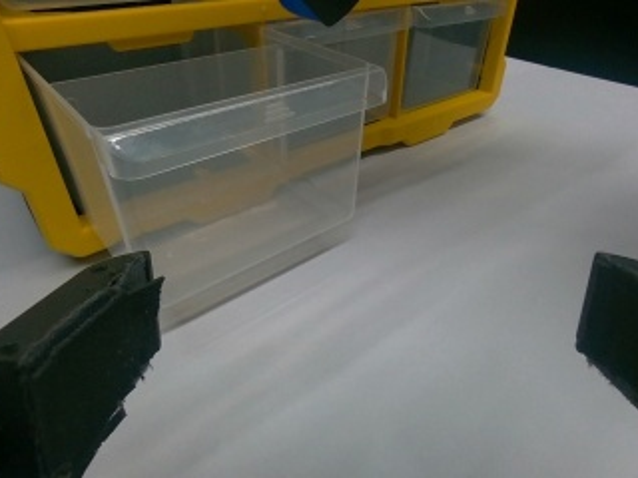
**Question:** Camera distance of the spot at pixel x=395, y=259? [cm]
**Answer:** 25 cm

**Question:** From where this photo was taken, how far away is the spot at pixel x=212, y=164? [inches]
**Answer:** 7 in

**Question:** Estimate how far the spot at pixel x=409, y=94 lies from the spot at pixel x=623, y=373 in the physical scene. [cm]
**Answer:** 32 cm

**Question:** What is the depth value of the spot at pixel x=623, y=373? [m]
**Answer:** 0.07 m

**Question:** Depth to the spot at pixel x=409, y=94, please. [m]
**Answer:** 0.35 m

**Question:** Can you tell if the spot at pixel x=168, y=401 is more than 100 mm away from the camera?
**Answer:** yes

